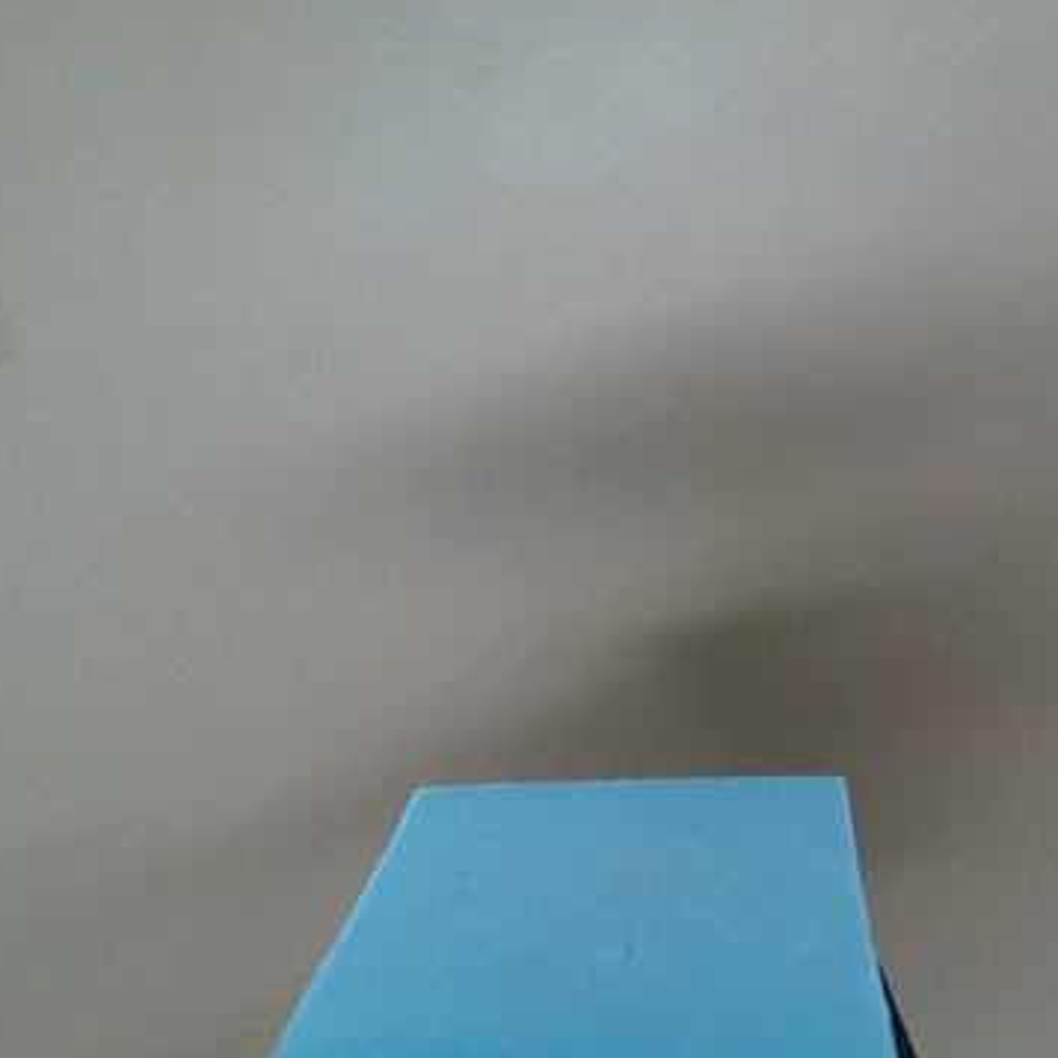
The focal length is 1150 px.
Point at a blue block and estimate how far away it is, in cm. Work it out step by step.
Position in the image: (588, 1038)
Endpoints: (288, 1026), (887, 1026)
Apparent size = 887 − 288 = 599 px
Physical size ≈ 5.9 cm
Distance = focal length × physical size ÷ apparent size = 1150 × 5.9 ÷ 599 = 11.3 cm
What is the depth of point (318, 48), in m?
0.246
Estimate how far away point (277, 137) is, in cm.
25.1
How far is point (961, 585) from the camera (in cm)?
28.2
